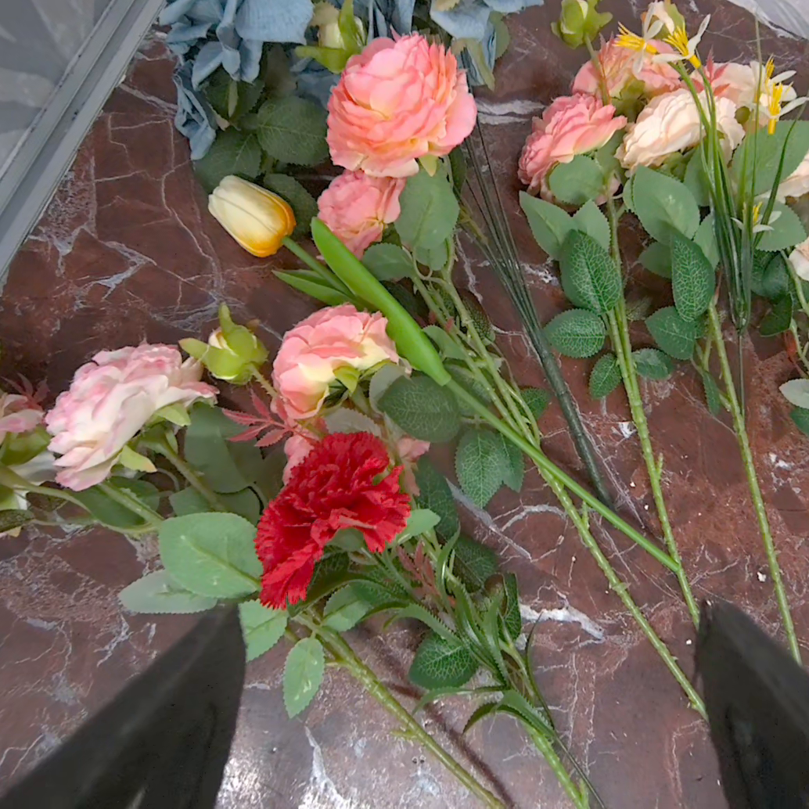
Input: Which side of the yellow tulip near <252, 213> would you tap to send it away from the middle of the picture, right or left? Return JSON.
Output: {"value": "right"}
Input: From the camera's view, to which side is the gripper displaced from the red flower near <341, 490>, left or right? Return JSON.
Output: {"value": "right"}
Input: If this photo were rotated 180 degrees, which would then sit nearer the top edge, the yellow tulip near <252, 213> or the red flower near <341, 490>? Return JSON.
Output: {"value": "the red flower"}
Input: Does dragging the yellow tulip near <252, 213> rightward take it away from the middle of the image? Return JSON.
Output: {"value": "no"}
